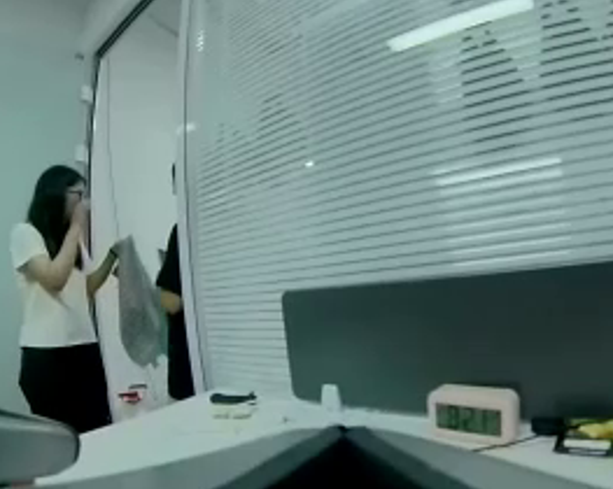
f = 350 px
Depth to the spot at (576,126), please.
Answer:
Roughly 18.5 inches.
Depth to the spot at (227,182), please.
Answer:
Roughly 38.0 inches.
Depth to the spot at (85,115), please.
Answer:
Roughly 67.4 inches.
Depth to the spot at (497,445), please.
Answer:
Roughly 16.6 inches.
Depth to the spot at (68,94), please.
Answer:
Roughly 66.1 inches.
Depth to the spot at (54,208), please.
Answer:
Roughly 51.9 inches.
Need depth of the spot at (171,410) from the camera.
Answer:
30.1 inches, roughly.
